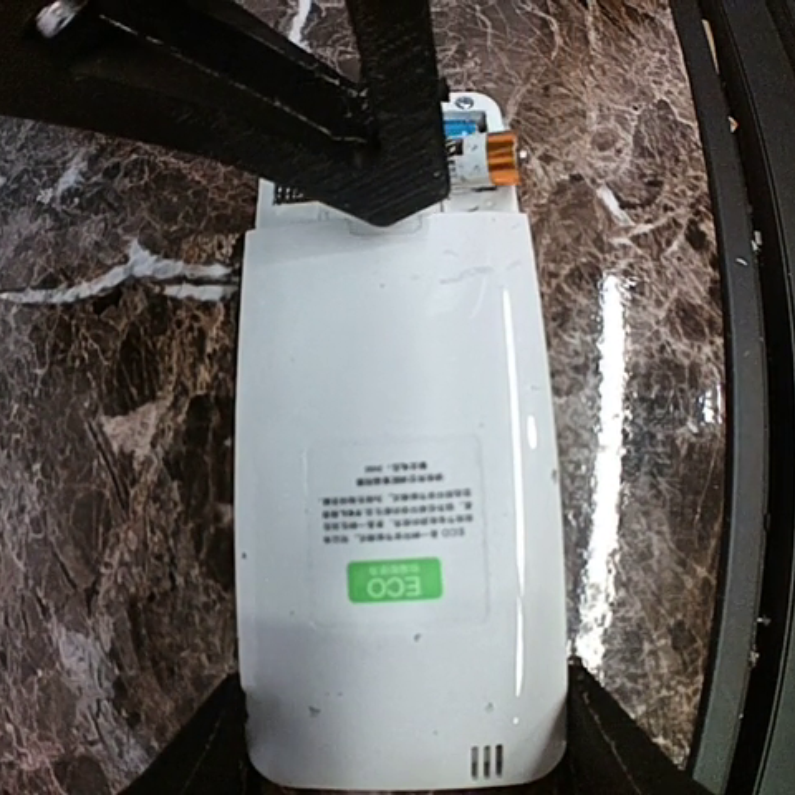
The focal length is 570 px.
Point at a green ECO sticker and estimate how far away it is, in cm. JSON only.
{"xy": [373, 580], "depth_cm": 8.6}
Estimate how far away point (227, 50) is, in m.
0.075
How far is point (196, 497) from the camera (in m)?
0.110
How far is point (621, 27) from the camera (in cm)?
13.1
